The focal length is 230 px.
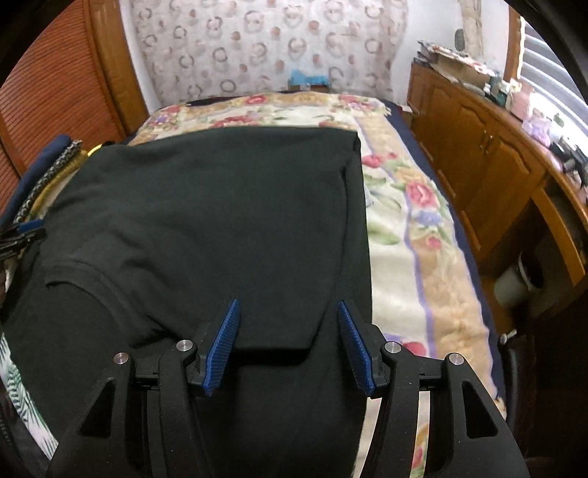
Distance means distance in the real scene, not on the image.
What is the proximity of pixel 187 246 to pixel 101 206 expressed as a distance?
17.4 centimetres

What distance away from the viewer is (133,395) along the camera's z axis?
0.049 meters

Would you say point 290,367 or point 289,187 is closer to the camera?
point 290,367

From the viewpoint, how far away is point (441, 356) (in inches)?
12.33

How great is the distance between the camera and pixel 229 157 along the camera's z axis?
21.4 cm

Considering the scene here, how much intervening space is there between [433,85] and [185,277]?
1.809 metres

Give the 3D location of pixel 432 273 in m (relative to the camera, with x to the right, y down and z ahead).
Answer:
(0.313, 0.064, 0.416)

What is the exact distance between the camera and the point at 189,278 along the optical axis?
143mm

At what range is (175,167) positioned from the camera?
22.5 cm

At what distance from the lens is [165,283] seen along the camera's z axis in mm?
141

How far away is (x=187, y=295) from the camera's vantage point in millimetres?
136

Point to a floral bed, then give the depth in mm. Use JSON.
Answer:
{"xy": [411, 235], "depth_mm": 482}

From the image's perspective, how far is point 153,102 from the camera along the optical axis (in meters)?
1.645

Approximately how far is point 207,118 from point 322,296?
3.991ft

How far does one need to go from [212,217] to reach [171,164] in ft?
0.409

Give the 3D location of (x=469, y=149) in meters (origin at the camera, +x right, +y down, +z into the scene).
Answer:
(0.990, -0.513, 0.856)

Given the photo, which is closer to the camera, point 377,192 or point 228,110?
point 377,192

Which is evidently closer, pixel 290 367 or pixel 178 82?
pixel 290 367
